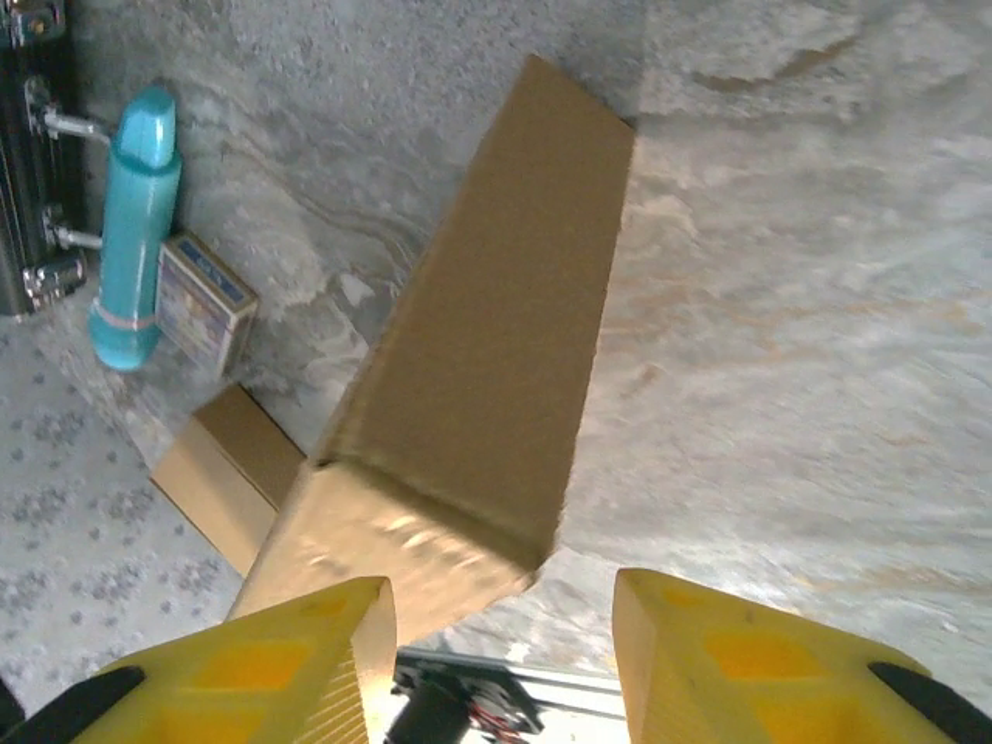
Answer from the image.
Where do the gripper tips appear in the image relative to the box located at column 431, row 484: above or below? below
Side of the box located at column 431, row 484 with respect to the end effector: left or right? left
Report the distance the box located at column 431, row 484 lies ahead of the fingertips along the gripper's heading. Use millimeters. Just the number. 13
